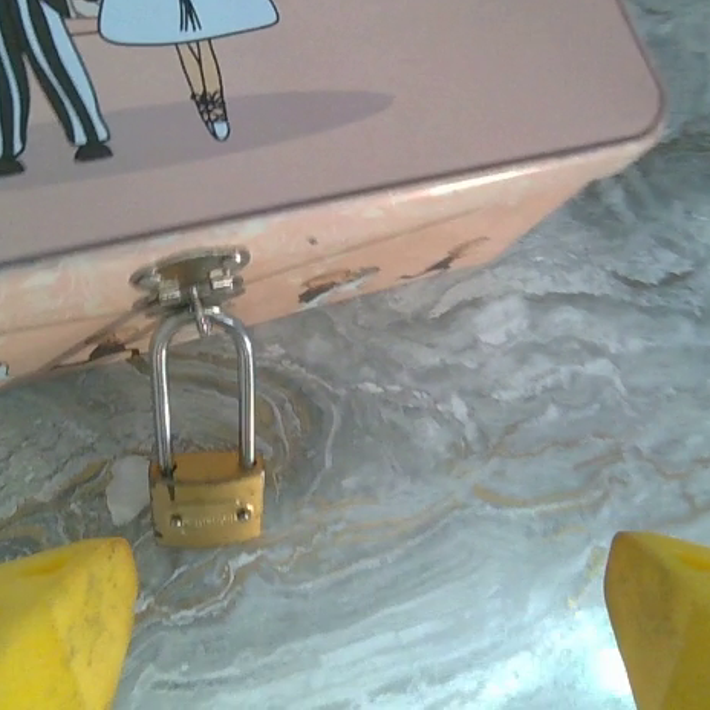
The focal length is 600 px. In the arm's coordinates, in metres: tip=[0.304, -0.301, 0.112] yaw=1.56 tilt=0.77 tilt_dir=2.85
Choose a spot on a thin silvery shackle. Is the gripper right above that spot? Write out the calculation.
Thin silvery shackle: at (247, 409)
Where the gripper would land: (284, 545)
Gap right in the image ≈ -0.015 m
Gap up in the image ≈ 0.035 m
Image right, in the arm's axes = (cos(yaw), sin(yaw)) = (cos(1.56), sin(1.56)) = (0.011, 1.000)
Image up, in the arm's axes = (-sin(yaw), cos(yaw)) = (-1.000, 0.011)
Move = gap right * image right + gap up * image up = -0.015 * (0.011, 1.000) + 0.035 * (-1.000, 0.011) = (-0.035, -0.015) m
New position = tip + move = (0.304, -0.301) + (-0.035, -0.015) = (0.269, -0.316) m
Length of the move = sqrt((-0.035)^2 + (-0.015)^2) = 0.038 m
Lined up (within 0.02 m)? 0.038 >= 0.02, so no
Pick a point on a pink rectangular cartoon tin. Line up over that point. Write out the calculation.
Pink rectangular cartoon tin: at (368, 113)
Where the gripper would land: (284, 545)
Gap right in the image ≈ 0.002 m
Gap up in the image ≈ 0.088 m
Image right, in the arm's axes = (cos(yaw), sin(yaw)) = (cos(1.56), sin(1.56)) = (0.011, 1.000)
Image up, in the arm's axes = (-sin(yaw), cos(yaw)) = (-1.000, 0.011)
Move = gap right * image right + gap up * image up = 0.002 * (0.011, 1.000) + 0.088 * (-1.000, 0.011) = (-0.088, 0.003) m
New position = tip + move = (0.304, -0.301) + (-0.088, 0.003) = (0.216, -0.298) m
Length of the move = sqrt((-0.088)^2 + 0.003^2) = 0.088 m
Already lined up (within 0.02 m)? 0.088 >= 0.02, so no
